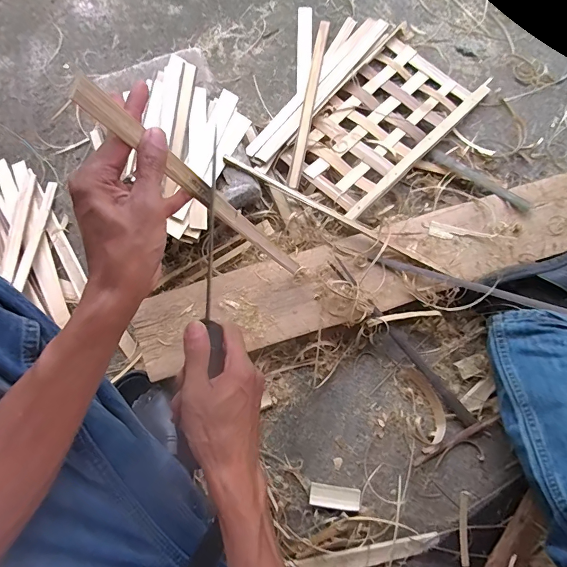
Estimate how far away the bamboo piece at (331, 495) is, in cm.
57.3
